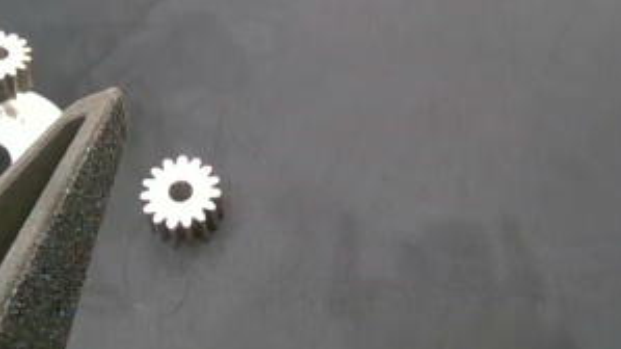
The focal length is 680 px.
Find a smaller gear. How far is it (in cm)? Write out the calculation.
Position in the image: (183, 198)
Opposite edges: (176, 161), (189, 241)
Size in the image = √((189 - 176)² + (241 - 161)²) = 81 px
Real size ≈ 5.3 cm
Distance = focal length · real size / size in the image = 680 · 5.3 / 81 = 44.5 cm
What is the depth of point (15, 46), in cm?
43.7
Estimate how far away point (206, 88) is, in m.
0.509
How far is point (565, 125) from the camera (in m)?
0.509
